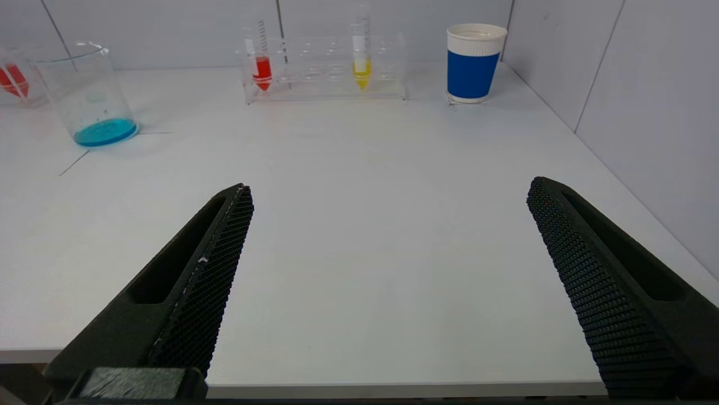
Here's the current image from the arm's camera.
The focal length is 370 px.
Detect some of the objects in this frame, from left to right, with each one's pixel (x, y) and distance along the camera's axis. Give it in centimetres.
clear container: [78, 78], 40.0 cm
red liquid test tube: [262, 76], 53.1 cm
clear test tube rack: [308, 68], 58.3 cm
yellow liquid test tube: [362, 71], 51.8 cm
blue paper cup: [474, 50], 46.6 cm

